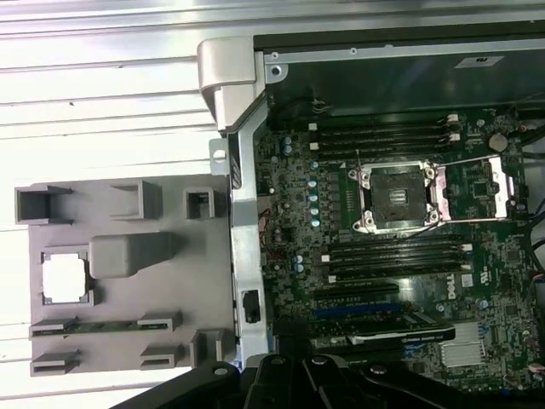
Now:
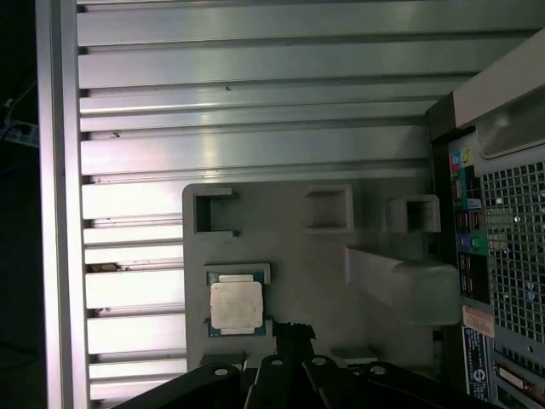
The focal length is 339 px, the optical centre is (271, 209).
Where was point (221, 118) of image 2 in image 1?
[64, 128]
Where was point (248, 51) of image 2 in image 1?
[85, 73]
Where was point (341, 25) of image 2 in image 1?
[162, 51]
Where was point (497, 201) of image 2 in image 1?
hidden
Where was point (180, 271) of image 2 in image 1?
[28, 253]
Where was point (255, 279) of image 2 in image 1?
[79, 257]
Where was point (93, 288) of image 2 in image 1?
out of view
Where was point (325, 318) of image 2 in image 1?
[143, 290]
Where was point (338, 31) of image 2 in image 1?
[159, 55]
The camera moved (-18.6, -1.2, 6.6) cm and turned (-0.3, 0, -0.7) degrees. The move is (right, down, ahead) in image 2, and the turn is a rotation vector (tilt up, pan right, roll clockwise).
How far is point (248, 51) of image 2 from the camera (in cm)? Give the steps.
Match in image 1: (85, 73)
Lens distortion: small
Corrected for the turn = (85, 73) rotated by (0.3, 0, 0.7) degrees = (86, 69)
Parallax in x = 86 - 248 = -162 px
Pixels from centre = 86 - 271 = -185 px
Depth = (focal length · move right - pixels from centre · move ahead) / parallax = (339 · (-18.6) - (-185) · 6.6) / (-162) = (-6305.4 - (-1221)) / (-162) = -5084.4 / (-162) = 31.4 cm
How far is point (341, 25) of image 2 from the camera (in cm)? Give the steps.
Match in image 1: (162, 51)
Lens distortion: small
Corrected for the turn = (162, 51) rotated by (0.3, 0, 0.7) degrees = (164, 48)
Parallax in x = 164 - 341 = -177 px
Pixels from centre = 164 - 271 = -107 px
Depth = (focal length · move right - pixels from centre · move ahead) / parallax = (339 · (-18.6) - (-107) · 6.6) / (-177) = (-6305.4 - (-706.2)) / (-177) = -5599.2 / (-177) = 31.6 cm
